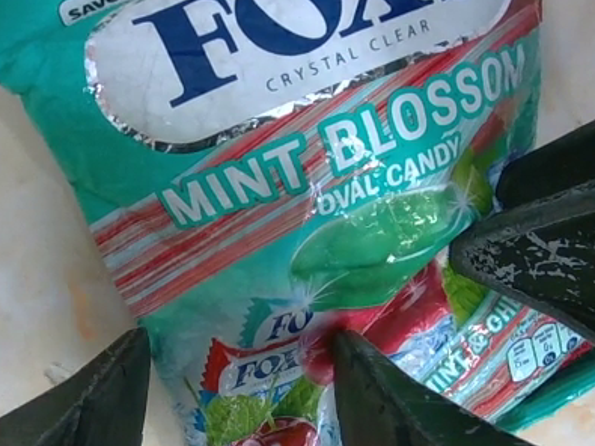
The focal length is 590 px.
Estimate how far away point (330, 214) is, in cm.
12.2
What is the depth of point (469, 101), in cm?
12.8
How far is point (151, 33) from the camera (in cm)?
11.3
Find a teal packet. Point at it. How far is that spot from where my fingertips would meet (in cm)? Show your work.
Where the fingertips would meet: pixel (242, 346), depth: about 14.9 cm
Teal packet: pixel (279, 100), depth: about 11.5 cm
Forward = object depth - fingertip depth = 11.5 - 14.9 = -3.4 cm
Right of the fingertips: about 0.7 cm
Down from the fingertips: about -5.2 cm
Total distance = sqrt(forward^2 + right^2 + down^2) = sqrt((-3.4)^2 + 0.7^2 + (-5.2)^2) = 6.3 cm
